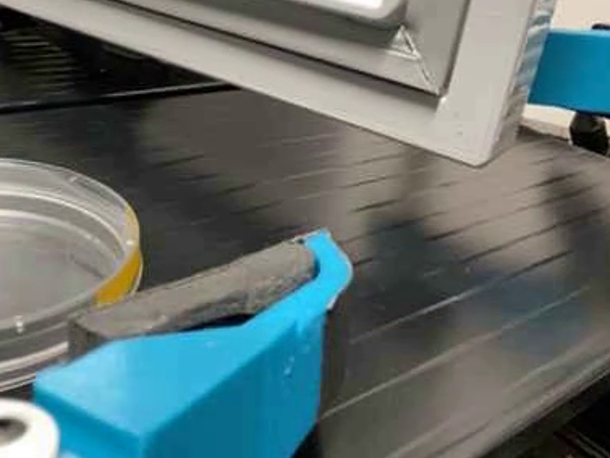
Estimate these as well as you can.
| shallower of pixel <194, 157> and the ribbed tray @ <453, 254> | the ribbed tray @ <453, 254> |
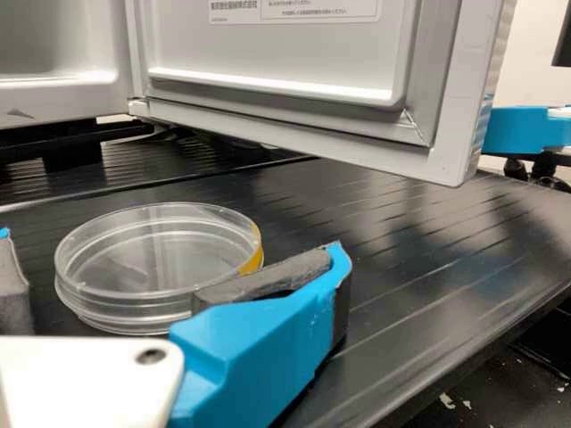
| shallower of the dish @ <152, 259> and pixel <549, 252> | the dish @ <152, 259> |
